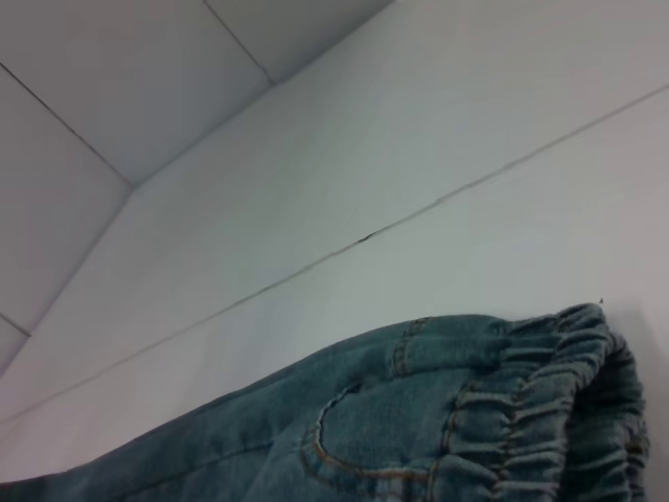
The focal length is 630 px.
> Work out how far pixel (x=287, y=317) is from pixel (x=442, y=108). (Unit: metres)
0.229 m
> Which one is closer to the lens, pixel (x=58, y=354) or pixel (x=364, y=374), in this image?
pixel (x=364, y=374)
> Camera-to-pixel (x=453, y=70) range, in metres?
0.595 m
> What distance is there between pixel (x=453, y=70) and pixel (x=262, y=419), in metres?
0.381 m
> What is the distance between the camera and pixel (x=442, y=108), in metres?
0.549 m
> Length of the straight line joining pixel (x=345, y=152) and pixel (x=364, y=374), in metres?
0.348 m
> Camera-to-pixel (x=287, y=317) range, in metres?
0.470 m
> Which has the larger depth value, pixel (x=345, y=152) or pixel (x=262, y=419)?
pixel (x=345, y=152)
